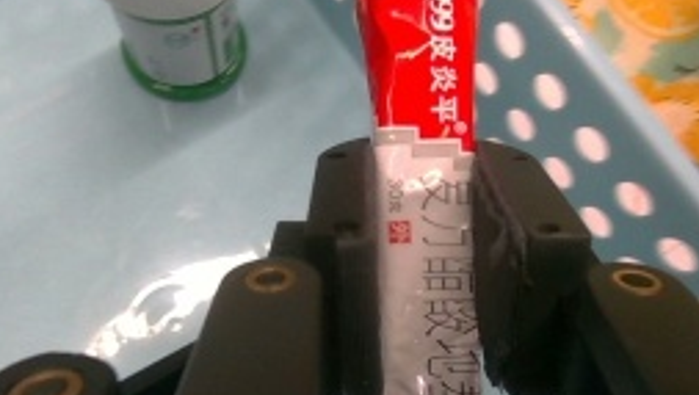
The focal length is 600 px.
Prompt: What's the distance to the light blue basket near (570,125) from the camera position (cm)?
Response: 13.3 cm, roughly.

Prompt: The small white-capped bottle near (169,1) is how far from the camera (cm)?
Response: 15.4 cm.

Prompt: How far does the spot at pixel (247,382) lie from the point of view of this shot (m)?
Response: Approximately 0.062 m.

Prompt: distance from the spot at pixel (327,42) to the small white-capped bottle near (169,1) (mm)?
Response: My estimate is 69 mm.

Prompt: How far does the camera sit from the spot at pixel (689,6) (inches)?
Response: I'd say 8.9 in.

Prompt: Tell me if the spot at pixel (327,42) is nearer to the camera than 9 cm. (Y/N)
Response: N.

